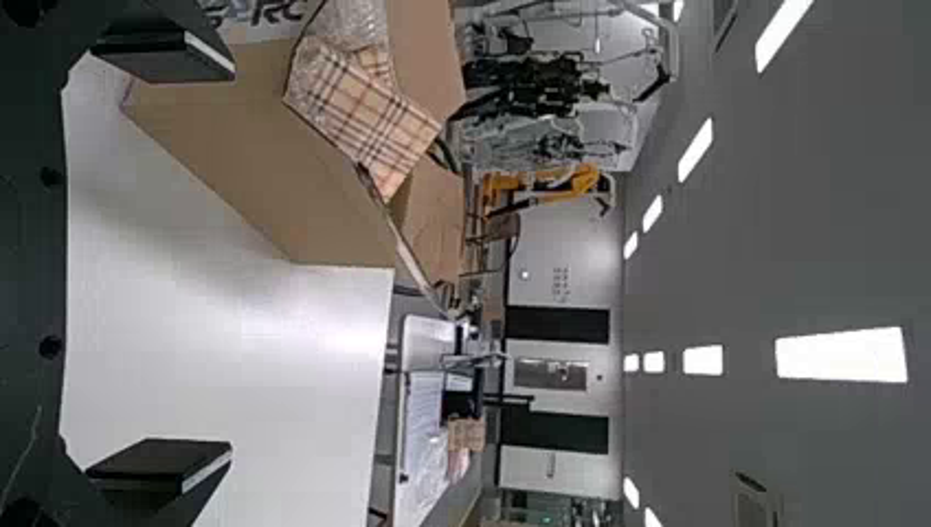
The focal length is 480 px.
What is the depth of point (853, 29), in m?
2.72
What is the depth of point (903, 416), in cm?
223.5
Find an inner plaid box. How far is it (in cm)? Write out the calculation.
Pixel: (376, 126)
Edge pixels: (331, 138), (376, 79)
Size in the image = √((376 - 331)² + (138 - 79)²) = 74 px
Physical size ≈ 4.9 cm
Depth = focal length × physical size / size in the image = 480 × 4.9 / 74 = 31.8 cm
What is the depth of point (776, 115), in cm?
364.8
